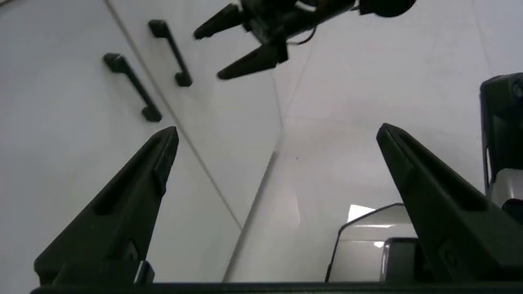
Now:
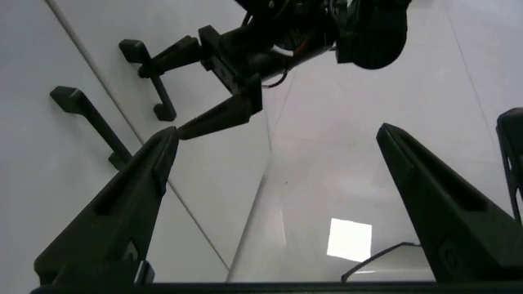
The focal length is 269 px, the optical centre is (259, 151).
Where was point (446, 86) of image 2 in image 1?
[460, 67]
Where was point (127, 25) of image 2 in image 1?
[153, 8]
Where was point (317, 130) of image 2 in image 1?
[328, 110]
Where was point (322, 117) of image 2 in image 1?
[333, 98]
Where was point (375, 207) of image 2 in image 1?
[380, 181]
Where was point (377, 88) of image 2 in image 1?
[390, 70]
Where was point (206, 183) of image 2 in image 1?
[219, 146]
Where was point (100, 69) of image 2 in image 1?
[134, 42]
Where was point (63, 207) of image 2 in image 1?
[109, 143]
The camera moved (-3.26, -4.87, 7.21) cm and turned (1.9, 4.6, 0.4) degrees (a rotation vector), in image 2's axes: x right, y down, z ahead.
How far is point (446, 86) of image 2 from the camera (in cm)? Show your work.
Match in image 1: (460, 67)
Lens distortion: small
Corrected for the turn = (460, 67) rotated by (-1.9, -4.6, -0.4) degrees = (426, 80)
Parallax in x = 426 - 446 = -20 px
Pixels from centre = 426 - 259 = 167 px
Depth = (focal length * move right - pixels from centre * move ahead) / parallax = (269 * (-3.26) - 167 * 7.21) / (-20) = (-876.94 - 1204.07) / (-20) = -2081.01 / (-20) = 104.1 cm
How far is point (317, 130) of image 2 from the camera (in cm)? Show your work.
Match in image 1: (328, 110)
Lens distortion: small
Corrected for the turn = (328, 110) rotated by (-1.9, -4.6, -0.4) degrees = (305, 119)
Parallax in x = 305 - 317 = -12 px
Pixels from centre = 305 - 259 = 46 px
Depth = (focal length * move right - pixels from centre * move ahead) / parallax = (269 * (-3.26) - 46 * 7.21) / (-12) = (-876.94 - 331.66) / (-12) = -1208.6 / (-12) = 100.7 cm
